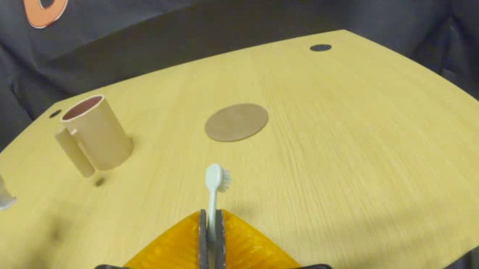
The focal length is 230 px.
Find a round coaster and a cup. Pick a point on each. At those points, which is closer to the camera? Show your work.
Round coaster: at (235, 122), depth ≈ 33.7 cm
Cup: at (97, 132), depth ≈ 28.1 cm
Depths: 28.1 < 33.7
Closer to the camera: cup
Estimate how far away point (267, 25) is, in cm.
59.0
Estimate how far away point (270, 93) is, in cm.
38.8
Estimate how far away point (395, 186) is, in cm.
15.7
